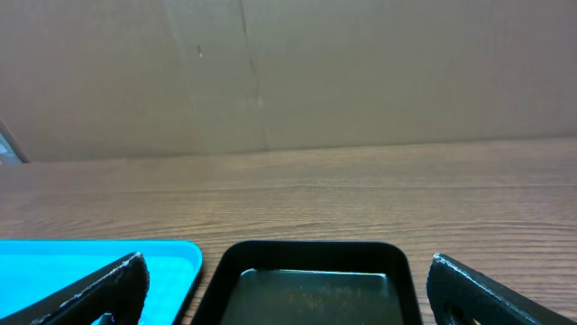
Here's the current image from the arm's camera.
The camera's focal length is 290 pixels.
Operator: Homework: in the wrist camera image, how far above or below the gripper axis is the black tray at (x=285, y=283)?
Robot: Around 0.180 metres down, I think.
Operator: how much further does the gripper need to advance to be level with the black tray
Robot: It's 0.162 metres.
